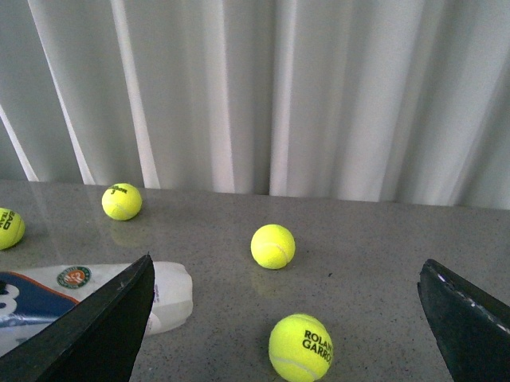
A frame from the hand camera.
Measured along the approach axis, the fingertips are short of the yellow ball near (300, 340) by 4.6 inches.
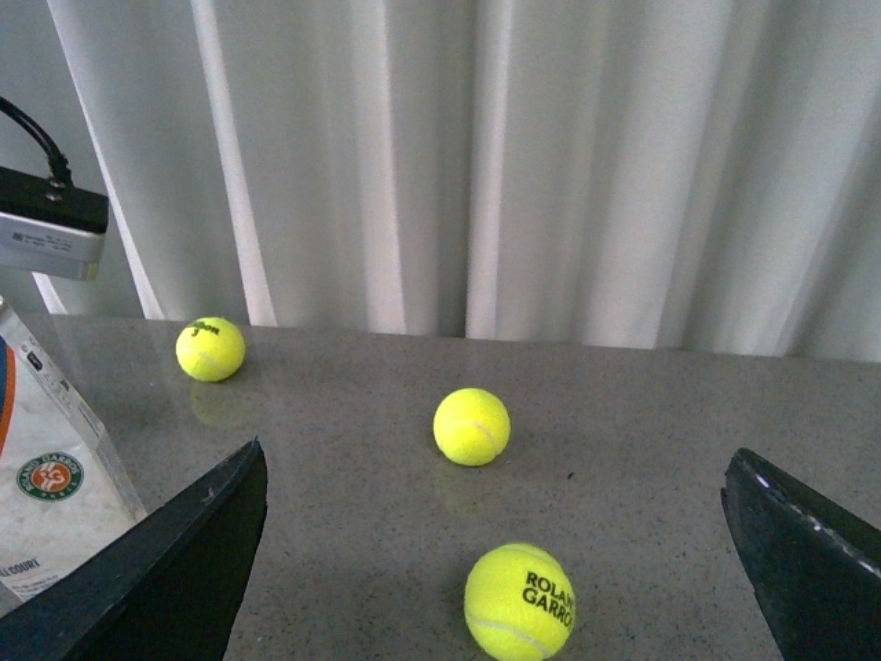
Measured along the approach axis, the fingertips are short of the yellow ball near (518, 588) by 4.6 inches.
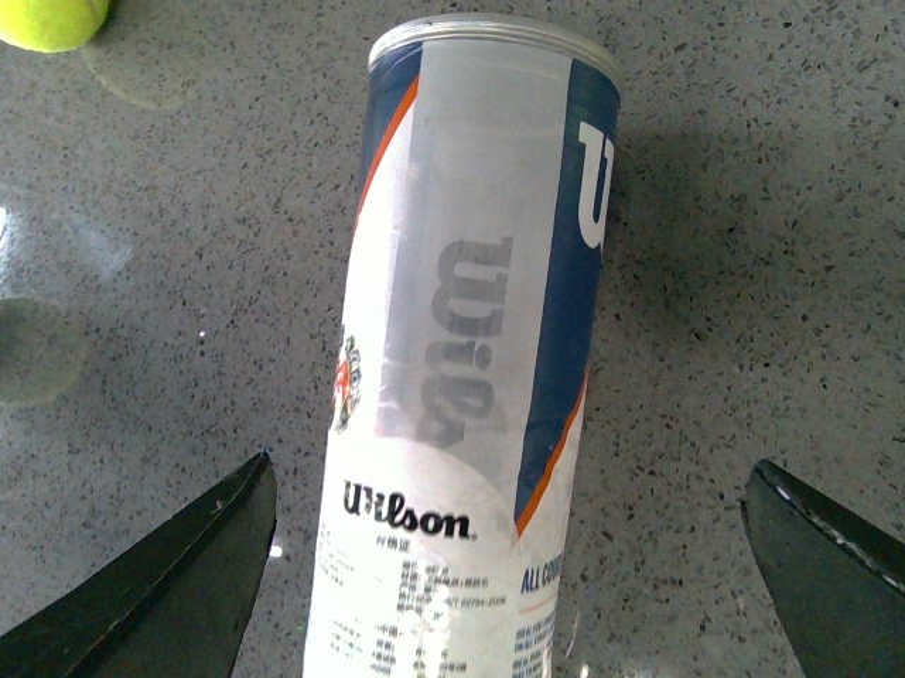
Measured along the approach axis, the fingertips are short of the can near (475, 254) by 1.6 inches.
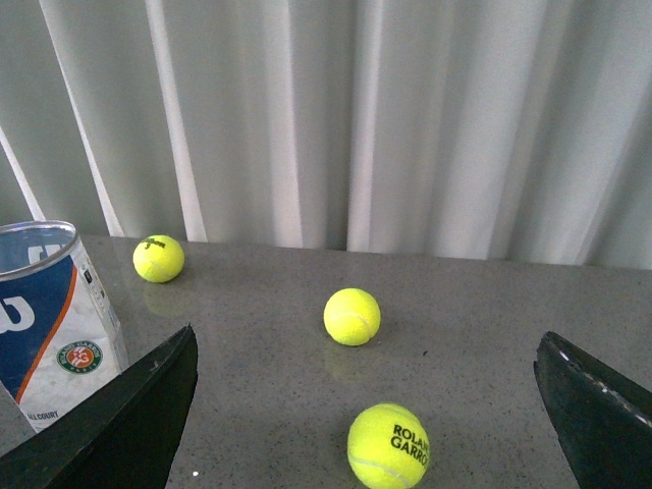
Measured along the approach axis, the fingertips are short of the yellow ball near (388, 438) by 4.6 inches.
